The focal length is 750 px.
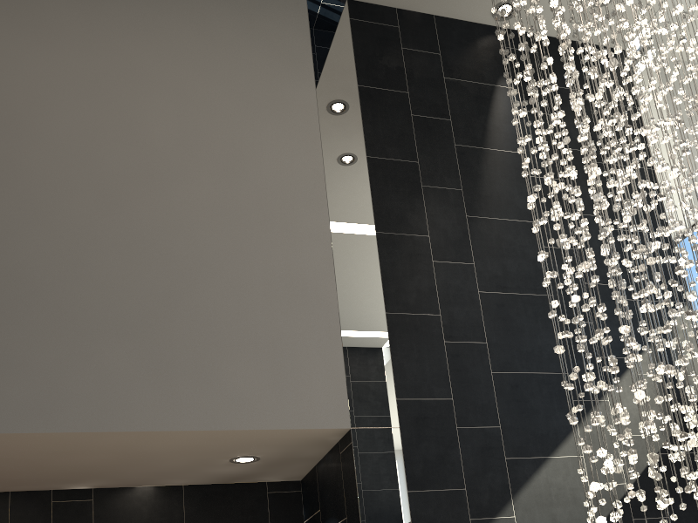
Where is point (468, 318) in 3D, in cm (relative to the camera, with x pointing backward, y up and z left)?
(-479, -36, -76)

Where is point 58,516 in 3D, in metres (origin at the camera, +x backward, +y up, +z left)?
(-4.71, -1.63, 1.89)

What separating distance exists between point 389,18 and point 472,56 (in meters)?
0.65

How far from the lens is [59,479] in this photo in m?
4.58

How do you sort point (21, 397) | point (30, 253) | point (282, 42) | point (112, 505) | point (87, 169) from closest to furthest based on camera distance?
point (21, 397)
point (30, 253)
point (87, 169)
point (112, 505)
point (282, 42)

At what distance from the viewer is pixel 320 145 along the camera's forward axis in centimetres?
510

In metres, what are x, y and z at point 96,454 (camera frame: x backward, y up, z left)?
(-4.16, -1.08, 1.42)

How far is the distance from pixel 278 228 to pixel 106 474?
1.86 meters

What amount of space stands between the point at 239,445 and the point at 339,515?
73cm

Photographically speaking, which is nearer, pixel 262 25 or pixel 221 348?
pixel 221 348

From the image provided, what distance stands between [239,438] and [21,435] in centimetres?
111

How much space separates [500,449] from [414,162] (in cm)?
201

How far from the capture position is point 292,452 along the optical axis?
455 centimetres

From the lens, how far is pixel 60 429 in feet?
12.3

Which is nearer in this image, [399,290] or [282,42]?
[399,290]

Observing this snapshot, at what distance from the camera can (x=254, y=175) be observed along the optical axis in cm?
484

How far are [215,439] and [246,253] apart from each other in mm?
1119

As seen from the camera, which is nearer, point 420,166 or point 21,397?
point 21,397

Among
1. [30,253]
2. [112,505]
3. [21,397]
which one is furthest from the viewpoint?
[112,505]

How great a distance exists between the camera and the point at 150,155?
4.69m

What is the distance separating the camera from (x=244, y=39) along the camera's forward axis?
17.5ft

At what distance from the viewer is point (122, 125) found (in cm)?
474

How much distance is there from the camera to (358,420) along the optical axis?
4229 mm
